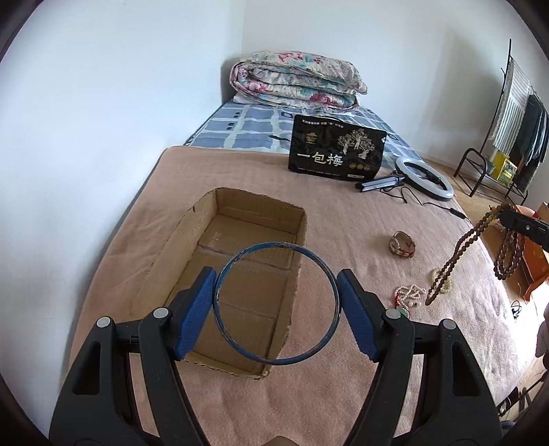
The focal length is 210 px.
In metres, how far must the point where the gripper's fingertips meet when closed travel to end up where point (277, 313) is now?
0.166

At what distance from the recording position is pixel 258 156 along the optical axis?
0.562 meters

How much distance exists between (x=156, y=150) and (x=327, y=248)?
0.485 metres

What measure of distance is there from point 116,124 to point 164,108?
21.1cm

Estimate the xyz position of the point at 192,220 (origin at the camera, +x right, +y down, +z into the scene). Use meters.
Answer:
(-0.130, 0.007, 0.313)

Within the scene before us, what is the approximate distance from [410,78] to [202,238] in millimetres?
1896

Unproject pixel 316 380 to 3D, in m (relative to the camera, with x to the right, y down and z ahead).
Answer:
(0.053, 0.209, 0.204)

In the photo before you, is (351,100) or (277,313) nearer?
(277,313)

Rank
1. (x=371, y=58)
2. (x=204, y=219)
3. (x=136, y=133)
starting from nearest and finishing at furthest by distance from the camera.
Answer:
(x=204, y=219) < (x=136, y=133) < (x=371, y=58)

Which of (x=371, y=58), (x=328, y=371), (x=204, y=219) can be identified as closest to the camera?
(x=328, y=371)

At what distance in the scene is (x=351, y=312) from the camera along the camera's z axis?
8.9 centimetres

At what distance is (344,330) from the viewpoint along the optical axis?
10.08 inches

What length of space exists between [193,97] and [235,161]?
0.366 m

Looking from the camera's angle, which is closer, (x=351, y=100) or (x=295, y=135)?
(x=295, y=135)

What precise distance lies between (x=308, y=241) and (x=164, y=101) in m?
0.518

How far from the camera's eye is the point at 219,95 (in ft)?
3.135

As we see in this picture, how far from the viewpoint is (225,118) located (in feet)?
2.759

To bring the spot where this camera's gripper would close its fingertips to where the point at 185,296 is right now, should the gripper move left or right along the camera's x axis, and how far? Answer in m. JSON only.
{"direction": "left", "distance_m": 0.041}

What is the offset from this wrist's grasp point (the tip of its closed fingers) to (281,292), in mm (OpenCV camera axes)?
(10, 75, 159)

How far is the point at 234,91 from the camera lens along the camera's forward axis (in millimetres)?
1239

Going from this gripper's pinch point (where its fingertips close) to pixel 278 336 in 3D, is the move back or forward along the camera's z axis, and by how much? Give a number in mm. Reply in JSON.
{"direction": "forward", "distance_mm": 87}

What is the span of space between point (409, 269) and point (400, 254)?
37 mm

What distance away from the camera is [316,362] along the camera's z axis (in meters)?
0.224

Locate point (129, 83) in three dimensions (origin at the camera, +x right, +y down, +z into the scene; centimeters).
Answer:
(-30.2, -27.5, 29.2)

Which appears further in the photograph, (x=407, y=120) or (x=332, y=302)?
(x=407, y=120)

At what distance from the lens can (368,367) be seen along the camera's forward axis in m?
0.213

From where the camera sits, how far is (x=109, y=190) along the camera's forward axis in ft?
1.033
